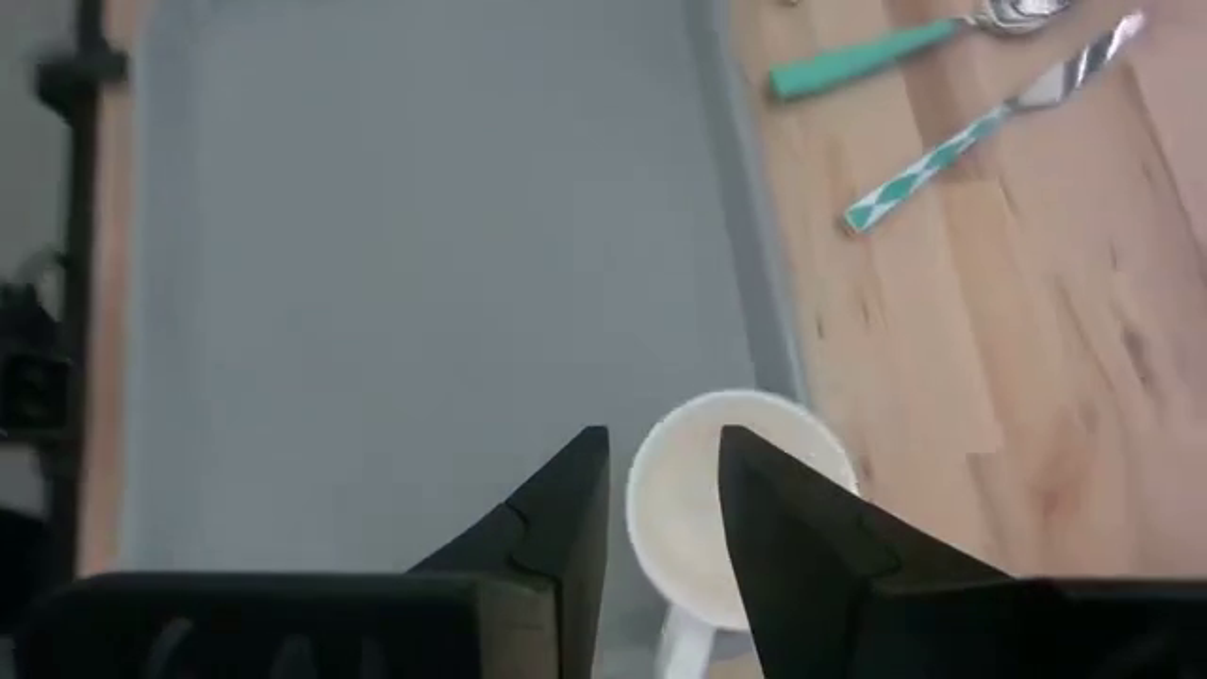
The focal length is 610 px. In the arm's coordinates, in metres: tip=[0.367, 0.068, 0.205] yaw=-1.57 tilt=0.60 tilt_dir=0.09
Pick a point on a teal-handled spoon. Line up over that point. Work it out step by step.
Teal-handled spoon: pixel (798, 82)
Spot straight below the gripper: (651, 469)
Error right in the image ≈ 0.091 m
Error up in the image ≈ 0.227 m
Image right, in the arm's axes = (cos(yaw), sin(yaw)) = (cos(-1.57), sin(-1.57)) = (0.001, -1.000)
Image up, in the arm's axes = (-sin(yaw), cos(yaw)) = (1.000, 0.001)
Move = error right * image right + error up * image up = 0.091 * (0.001, -1.000) + 0.227 * (1.000, 0.001) = (0.227, -0.091) m
Target = tip + move = (0.367, 0.068) + (0.227, -0.091) = (0.594, -0.023) m
Distance to move = sqrt(0.227^2 + (-0.091)^2) = 0.245 m
Already lined up (within 0.02 m)? 0.245 >= 0.02, so no
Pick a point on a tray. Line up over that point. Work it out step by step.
Tray: pixel (455, 274)
Spot straight below the gripper: (651, 469)
Error right in the image ≈ -0.110 m
Error up in the image ≈ 0.112 m
Image right, in the arm's axes = (cos(yaw), sin(yaw)) = (cos(-1.57), sin(-1.57)) = (0.001, -1.000)
Image up, in the arm's axes = (-sin(yaw), cos(yaw)) = (1.000, 0.001)
Move = error right * image right + error up * image up = -0.110 * (0.001, -1.000) + 0.112 * (1.000, 0.001) = (0.112, 0.110) m
Target = tip + move = (0.367, 0.068) + (0.112, 0.110) = (0.479, 0.178) m
Distance to move = sqrt(0.112^2 + 0.110^2) = 0.157 m
Already lined up (within 0.02 m)? 0.157 >= 0.02, so no
